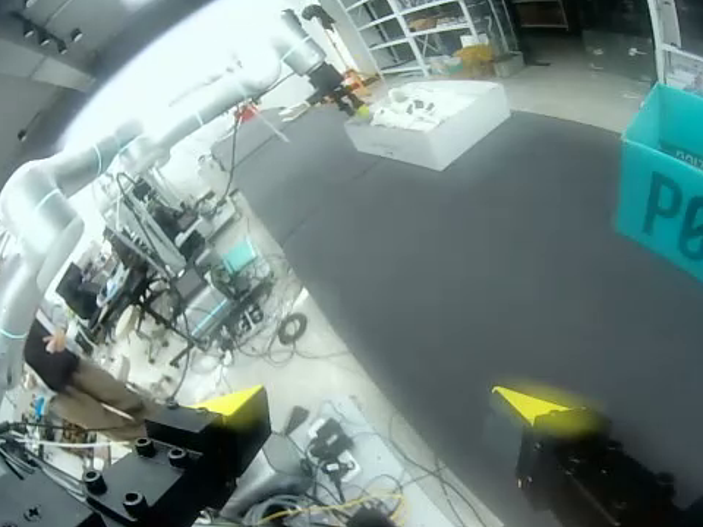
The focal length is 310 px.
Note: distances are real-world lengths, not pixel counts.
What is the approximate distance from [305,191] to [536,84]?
2912mm

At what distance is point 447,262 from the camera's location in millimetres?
464

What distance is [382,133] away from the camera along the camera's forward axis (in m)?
0.722

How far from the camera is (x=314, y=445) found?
1005mm

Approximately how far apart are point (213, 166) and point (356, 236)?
402.9cm

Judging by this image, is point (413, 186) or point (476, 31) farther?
point (476, 31)

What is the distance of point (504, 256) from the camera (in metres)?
0.415

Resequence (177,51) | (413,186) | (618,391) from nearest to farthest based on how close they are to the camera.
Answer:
(618,391) < (413,186) < (177,51)

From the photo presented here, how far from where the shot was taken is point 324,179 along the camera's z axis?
89.5cm

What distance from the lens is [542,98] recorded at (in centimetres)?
210.0

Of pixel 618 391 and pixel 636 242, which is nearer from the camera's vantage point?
pixel 618 391

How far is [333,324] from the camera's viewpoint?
1.645ft

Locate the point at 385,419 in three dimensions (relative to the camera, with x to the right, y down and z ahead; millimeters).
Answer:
(116, 570, 1025)

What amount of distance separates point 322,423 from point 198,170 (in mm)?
3999

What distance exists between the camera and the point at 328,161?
0.974 metres

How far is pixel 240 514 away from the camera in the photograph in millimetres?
818

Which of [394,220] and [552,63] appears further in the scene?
[552,63]

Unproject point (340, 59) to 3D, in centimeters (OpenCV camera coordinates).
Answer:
(-26.2, -332.8, 425.1)

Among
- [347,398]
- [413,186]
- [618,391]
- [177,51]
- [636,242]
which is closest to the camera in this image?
[618,391]

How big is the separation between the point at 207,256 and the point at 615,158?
2572mm

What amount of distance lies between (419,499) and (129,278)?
2.151 metres

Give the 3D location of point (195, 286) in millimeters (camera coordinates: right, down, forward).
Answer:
(-1057, 139, 1900)

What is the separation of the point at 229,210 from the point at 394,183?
130.26 inches
